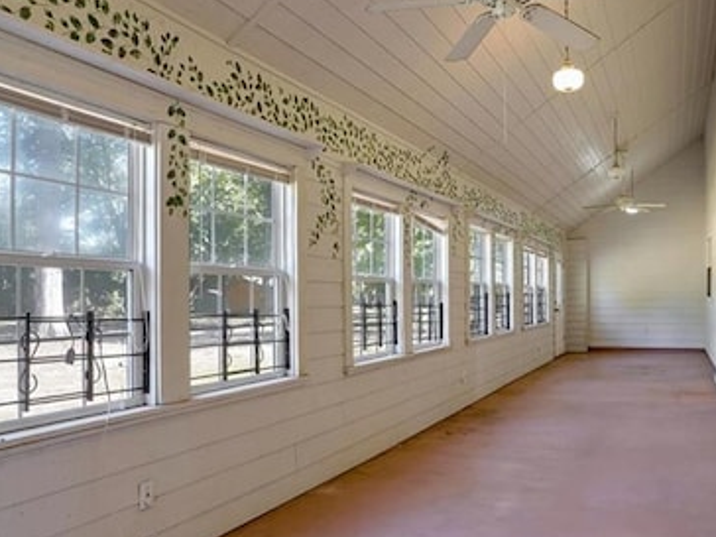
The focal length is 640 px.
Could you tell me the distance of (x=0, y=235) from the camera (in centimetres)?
255

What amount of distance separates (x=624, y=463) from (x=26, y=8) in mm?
4278

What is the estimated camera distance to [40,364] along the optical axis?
2.67 m

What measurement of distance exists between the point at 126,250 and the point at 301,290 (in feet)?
3.89

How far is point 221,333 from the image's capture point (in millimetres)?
3534

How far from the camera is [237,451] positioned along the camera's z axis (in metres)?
3.46

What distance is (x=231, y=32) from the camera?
11.1 ft

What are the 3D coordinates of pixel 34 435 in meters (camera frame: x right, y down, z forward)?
(-1.16, 0.62, 2.50)

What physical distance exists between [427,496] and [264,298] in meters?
1.55

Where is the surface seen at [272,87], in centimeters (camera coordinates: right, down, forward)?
(-46, -101, 376)

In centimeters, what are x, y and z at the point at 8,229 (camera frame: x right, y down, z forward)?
(-127, -14, 258)

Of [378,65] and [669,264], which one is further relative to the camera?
[669,264]

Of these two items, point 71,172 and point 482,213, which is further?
point 482,213

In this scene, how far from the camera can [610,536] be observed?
119 inches

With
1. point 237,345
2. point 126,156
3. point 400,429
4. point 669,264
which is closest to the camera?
point 126,156

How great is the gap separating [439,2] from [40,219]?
182 cm

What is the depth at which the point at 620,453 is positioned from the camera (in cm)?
462

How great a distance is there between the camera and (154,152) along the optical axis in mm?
3088

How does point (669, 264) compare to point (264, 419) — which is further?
point (669, 264)

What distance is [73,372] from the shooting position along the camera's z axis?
2.80 meters

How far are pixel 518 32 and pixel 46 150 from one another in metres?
3.27

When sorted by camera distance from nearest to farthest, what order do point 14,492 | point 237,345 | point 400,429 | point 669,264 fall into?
point 14,492 < point 237,345 < point 400,429 < point 669,264

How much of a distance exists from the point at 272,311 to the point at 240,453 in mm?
849
